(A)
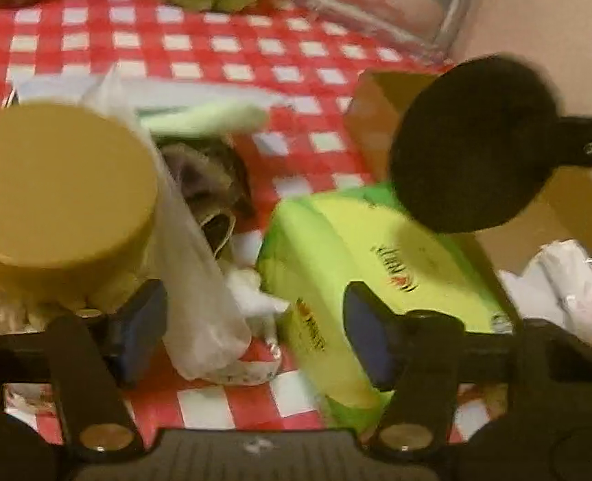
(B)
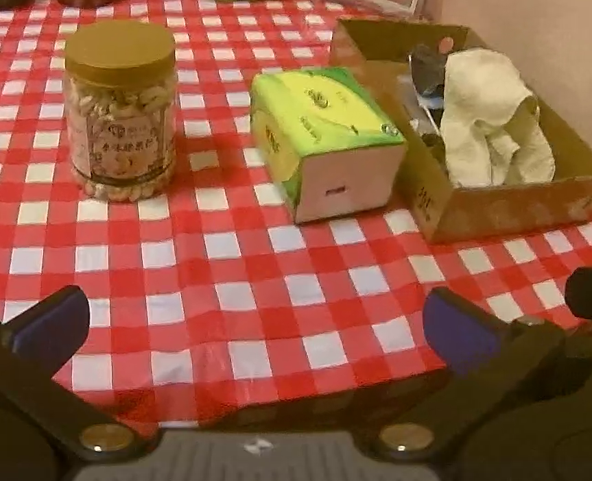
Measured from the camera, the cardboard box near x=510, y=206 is 43 cm away.
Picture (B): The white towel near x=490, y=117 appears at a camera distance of 47 cm.
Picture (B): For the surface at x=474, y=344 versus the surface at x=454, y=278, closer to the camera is the surface at x=474, y=344.
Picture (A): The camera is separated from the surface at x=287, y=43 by 55 cm.
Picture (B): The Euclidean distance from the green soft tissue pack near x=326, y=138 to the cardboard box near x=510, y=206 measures 18 cm.
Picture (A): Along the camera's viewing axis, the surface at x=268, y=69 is 51 cm out.
